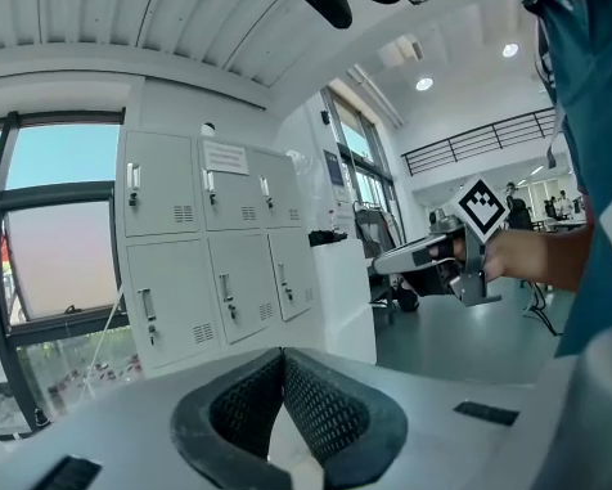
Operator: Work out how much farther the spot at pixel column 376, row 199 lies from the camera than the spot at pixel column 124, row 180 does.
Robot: roughly 3.663 m
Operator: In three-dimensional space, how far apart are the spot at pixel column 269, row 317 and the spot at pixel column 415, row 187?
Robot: roughly 6.577 m
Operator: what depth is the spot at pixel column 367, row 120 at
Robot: roughly 5.156 m
